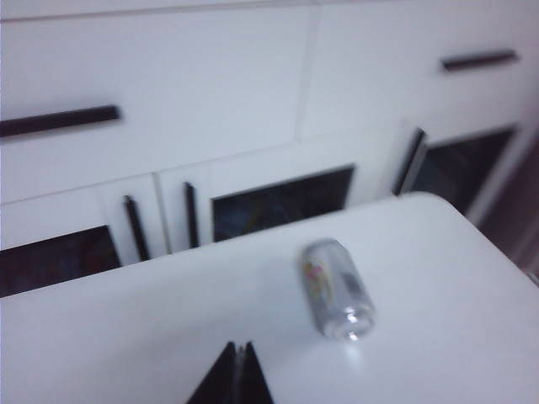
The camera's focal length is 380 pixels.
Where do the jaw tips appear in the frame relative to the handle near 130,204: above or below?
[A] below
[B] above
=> A
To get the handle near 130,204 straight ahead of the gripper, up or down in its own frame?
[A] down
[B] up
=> A
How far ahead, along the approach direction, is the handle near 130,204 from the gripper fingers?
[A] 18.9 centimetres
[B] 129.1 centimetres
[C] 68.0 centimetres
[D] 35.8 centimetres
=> D
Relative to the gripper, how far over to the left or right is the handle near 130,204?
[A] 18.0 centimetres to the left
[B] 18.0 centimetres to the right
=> A
